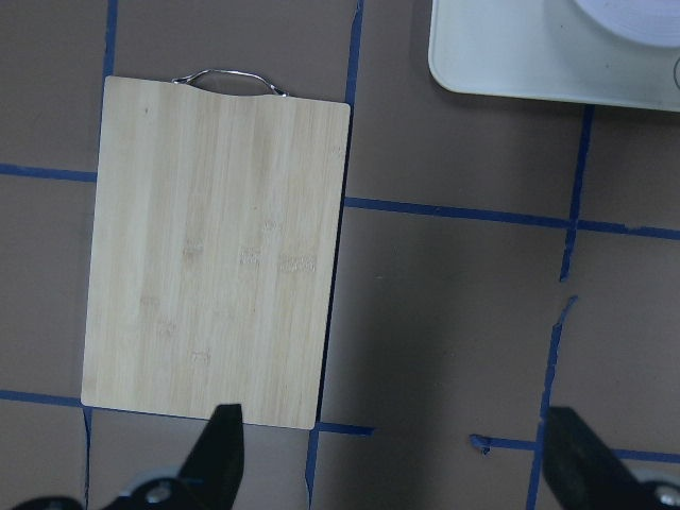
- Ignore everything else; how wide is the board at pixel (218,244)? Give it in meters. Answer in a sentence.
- The board at pixel (218,244) is approximately 0.246 m in width.
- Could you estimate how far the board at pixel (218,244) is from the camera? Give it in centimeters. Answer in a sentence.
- Along the camera's viewing axis, the board at pixel (218,244) is 50.3 cm out.
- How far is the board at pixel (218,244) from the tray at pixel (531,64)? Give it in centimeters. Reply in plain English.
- Straight-line distance, the board at pixel (218,244) to the tray at pixel (531,64): 36.2 cm.
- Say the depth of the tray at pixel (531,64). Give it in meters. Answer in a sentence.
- From the viewpoint of this photo, the tray at pixel (531,64) is 0.488 m away.
